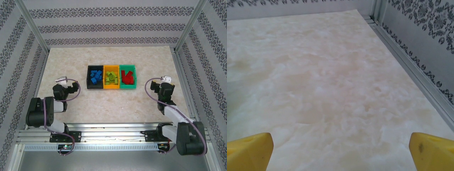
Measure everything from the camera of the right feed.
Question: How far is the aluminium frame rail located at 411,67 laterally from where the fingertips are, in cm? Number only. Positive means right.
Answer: 17.3

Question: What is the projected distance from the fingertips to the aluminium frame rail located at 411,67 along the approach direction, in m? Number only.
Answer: 0.254

